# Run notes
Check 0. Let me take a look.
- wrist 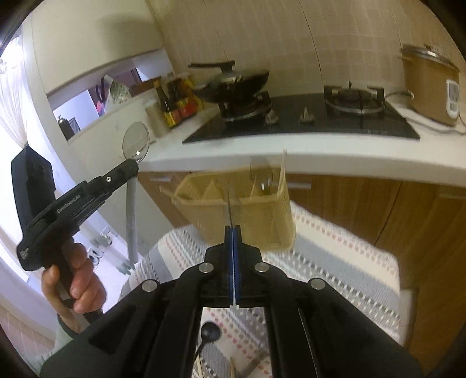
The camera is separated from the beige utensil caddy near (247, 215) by 10.2 in.
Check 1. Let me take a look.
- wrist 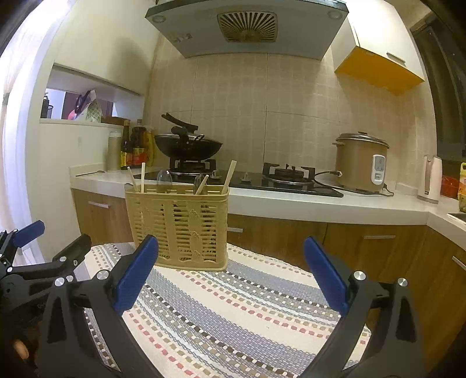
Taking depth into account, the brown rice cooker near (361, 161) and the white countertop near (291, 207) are 17.9 in apart.
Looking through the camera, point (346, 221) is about 15.8 in away.
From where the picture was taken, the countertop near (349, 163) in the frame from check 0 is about 11.6 in away.
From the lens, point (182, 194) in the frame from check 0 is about 12.7 in away.
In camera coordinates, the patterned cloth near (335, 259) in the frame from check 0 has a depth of 10.0 in.
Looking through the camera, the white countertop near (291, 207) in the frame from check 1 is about 16.5 in away.
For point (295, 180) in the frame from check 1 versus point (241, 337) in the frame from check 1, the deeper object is point (295, 180) in the frame from check 1.
